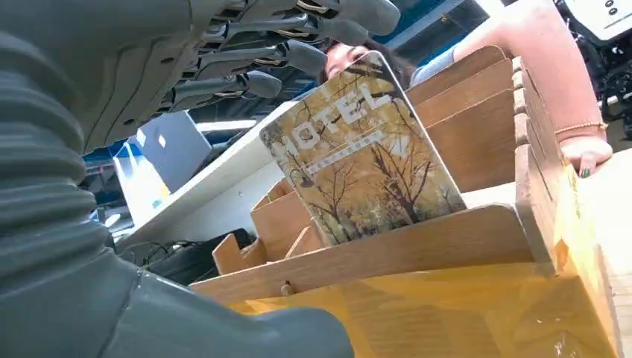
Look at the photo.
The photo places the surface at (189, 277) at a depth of 740 millimeters.
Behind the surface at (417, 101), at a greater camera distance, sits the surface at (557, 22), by 223 millimeters.
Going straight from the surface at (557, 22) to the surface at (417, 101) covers 386 millimeters.
